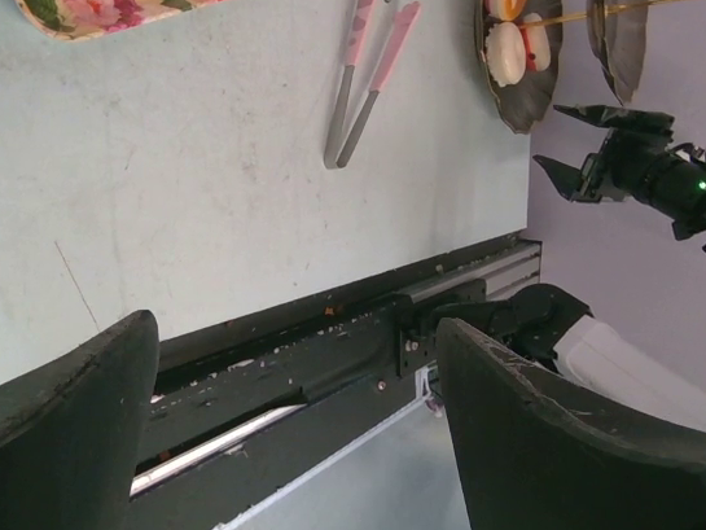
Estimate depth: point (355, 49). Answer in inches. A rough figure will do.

19 in

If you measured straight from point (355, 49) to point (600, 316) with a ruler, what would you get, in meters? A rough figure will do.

0.59 m

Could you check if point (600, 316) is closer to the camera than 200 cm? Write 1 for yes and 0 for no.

1

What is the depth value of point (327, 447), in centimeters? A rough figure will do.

50 cm

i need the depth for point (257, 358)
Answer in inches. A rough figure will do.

17 in

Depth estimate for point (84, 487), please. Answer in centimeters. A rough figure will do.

10 cm

